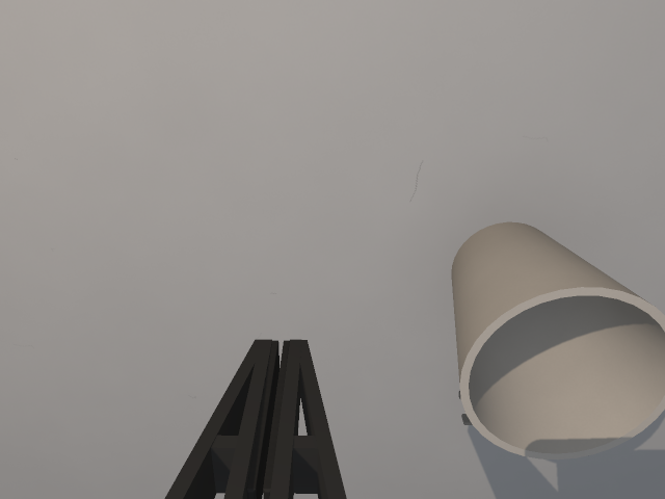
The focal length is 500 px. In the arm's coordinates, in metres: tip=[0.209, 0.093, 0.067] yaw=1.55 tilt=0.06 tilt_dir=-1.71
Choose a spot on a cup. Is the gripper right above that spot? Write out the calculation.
Cup: at (552, 349)
Spot straight below the gripper: (325, 165)
Offset right in the image: about 0.104 m
Offset up in the image: about -0.071 m
Image right, in the arm's axes = (cos(yaw), sin(yaw)) = (cos(1.55), sin(1.55)) = (0.021, 1.000)
Image up, in the arm's axes = (-sin(yaw), cos(yaw)) = (-1.000, 0.021)
Move = offset right * image right + offset up * image up = 0.104 * (0.021, 1.000) + (-0.071) * (-1.000, 0.021) = (0.073, 0.103) m
Goal = tip + move = (0.209, 0.093) + (0.073, 0.103) = (0.282, 0.196) m
Distance to move = sqrt(0.073^2 + 0.103^2) = 0.126 m
Lined up (within 0.02 m)? 0.126 >= 0.02, so no
